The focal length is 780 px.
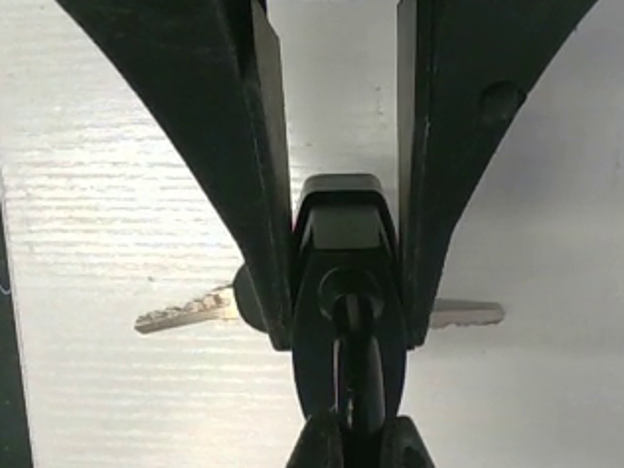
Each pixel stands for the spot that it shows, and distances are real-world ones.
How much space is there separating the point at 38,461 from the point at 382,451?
187mm

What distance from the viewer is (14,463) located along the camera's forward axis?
0.932ft

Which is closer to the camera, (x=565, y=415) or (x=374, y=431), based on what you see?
(x=374, y=431)

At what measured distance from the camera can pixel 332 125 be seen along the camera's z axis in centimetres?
23.7

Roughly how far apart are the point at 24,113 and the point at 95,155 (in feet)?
0.08

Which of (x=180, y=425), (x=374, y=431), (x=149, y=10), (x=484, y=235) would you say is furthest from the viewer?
(x=180, y=425)

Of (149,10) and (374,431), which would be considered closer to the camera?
(149,10)

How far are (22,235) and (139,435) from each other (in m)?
0.07

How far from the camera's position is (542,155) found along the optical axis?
23.1cm

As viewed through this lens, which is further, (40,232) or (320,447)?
(40,232)

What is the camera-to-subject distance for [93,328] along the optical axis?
256 mm

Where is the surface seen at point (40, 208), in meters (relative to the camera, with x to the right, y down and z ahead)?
(-0.085, -0.007, 0.253)

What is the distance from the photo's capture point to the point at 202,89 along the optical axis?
4.63 inches

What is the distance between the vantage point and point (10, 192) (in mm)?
253

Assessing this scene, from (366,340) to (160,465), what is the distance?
5.47 inches

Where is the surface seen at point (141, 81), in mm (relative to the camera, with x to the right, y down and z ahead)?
(-24, -21, 117)

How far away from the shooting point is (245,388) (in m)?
0.25

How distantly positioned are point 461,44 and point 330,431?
2.53 inches

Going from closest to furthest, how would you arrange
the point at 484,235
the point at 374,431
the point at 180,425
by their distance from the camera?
the point at 374,431
the point at 484,235
the point at 180,425

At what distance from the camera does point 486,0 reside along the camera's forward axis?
3.83 inches

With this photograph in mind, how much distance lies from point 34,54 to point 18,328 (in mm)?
87

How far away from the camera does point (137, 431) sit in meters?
0.26

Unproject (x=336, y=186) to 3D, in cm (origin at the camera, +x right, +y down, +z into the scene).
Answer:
(0.6, -1.0, 18.1)
